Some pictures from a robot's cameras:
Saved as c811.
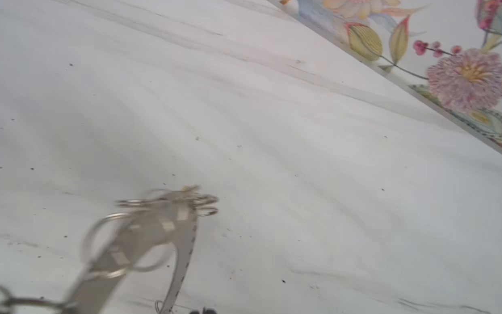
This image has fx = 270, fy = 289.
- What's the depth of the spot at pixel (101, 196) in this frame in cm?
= 24.7
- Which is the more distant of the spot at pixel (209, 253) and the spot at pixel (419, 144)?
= spot at pixel (419, 144)
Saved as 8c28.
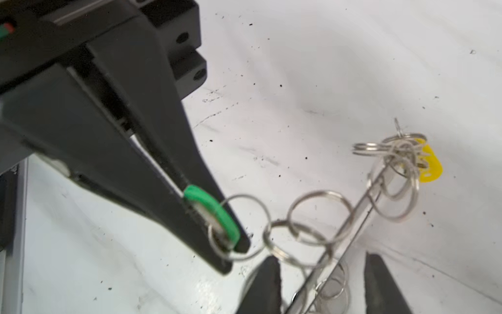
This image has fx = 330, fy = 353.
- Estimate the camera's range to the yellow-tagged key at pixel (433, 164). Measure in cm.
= 22.4
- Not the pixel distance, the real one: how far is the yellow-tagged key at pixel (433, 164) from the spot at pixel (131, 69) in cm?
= 20.6
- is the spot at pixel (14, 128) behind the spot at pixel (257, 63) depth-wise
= no
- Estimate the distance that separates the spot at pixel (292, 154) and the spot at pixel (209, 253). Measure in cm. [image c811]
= 15.0
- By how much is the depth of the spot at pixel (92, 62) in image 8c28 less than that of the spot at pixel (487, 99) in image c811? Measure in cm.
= 33.5
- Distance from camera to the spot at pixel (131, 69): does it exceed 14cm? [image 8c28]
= no
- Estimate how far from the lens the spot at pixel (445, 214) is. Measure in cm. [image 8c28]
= 20.9
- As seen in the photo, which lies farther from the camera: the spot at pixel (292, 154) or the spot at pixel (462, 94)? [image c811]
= spot at pixel (462, 94)
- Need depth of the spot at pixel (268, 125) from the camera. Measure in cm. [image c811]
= 35.0
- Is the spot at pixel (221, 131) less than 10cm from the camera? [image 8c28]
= no
